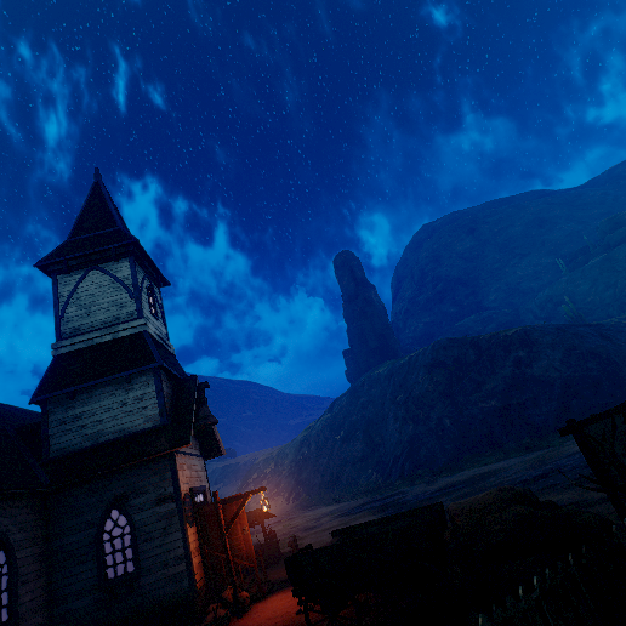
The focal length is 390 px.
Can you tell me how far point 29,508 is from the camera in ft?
36.7

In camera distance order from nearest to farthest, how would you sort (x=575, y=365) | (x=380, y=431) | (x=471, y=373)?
(x=575, y=365) < (x=471, y=373) < (x=380, y=431)

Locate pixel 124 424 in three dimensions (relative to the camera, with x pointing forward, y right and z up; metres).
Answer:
(12.92, -6.34, -3.73)

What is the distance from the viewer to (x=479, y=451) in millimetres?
31469

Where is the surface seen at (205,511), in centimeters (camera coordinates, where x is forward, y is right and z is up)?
(1304, -364, -669)

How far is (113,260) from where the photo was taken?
15.6m

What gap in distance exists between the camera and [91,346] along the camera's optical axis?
14.3 meters

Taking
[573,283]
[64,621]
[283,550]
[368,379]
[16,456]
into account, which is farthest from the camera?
[573,283]

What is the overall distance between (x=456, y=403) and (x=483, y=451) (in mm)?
6071

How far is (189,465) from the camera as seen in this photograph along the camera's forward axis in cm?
1404

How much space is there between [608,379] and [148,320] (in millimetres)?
33351

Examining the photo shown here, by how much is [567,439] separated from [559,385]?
7.57m

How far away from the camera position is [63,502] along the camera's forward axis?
11924mm

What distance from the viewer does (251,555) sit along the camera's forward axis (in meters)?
12.6

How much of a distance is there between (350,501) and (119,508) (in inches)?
1019

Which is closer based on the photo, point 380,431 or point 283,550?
point 283,550

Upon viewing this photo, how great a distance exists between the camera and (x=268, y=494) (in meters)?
51.5

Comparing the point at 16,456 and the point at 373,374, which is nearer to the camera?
the point at 16,456

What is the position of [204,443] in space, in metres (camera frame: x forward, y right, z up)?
(16.53, -4.67, -5.58)

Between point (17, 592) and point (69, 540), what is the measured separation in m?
1.74

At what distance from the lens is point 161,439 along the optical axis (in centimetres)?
1223

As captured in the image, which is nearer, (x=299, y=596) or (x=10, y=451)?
(x=299, y=596)

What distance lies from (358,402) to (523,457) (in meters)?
32.3
